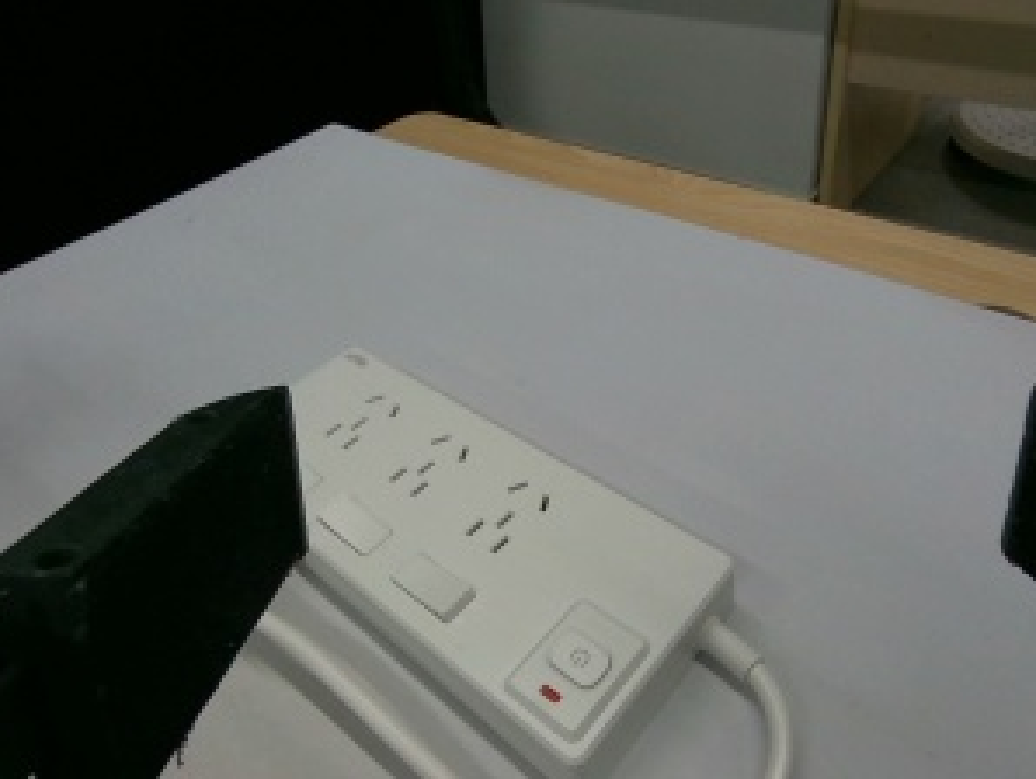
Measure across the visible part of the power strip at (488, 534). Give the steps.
Physical size ≈ 9.0 cm
Endpoints: (415, 663), (538, 449)
Size in the image = √((538 - 415)² + (663 - 449)²) = 247 px
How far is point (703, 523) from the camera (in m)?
0.296
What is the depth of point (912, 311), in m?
0.387
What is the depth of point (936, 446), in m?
0.316
